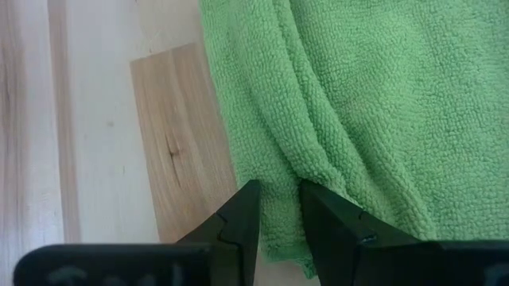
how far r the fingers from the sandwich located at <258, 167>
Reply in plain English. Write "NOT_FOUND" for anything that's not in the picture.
NOT_FOUND
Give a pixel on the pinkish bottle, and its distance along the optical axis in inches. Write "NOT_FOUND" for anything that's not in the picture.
NOT_FOUND
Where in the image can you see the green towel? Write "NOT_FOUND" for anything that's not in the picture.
<280, 171>
